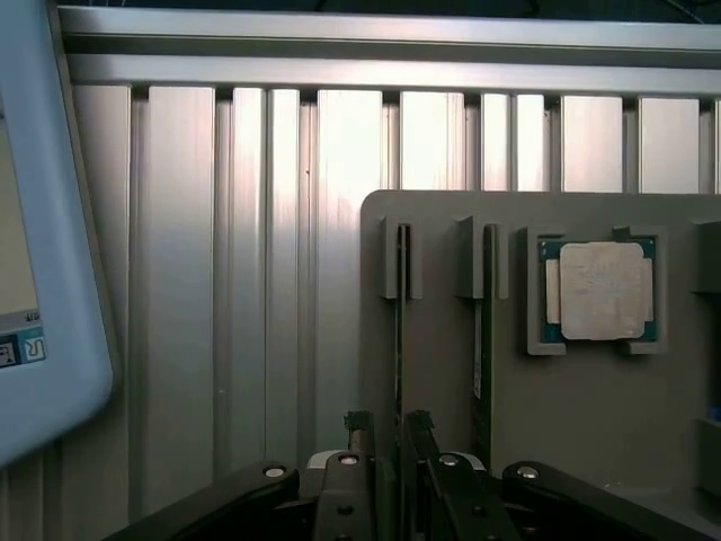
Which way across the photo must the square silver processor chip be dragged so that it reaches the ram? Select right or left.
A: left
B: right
A
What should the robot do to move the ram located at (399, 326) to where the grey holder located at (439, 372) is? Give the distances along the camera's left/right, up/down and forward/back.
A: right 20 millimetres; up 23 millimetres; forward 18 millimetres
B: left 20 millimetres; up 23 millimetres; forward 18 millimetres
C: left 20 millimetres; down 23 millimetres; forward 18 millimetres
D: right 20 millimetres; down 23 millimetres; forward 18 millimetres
D
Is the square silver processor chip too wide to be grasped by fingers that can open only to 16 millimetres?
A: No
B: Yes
B
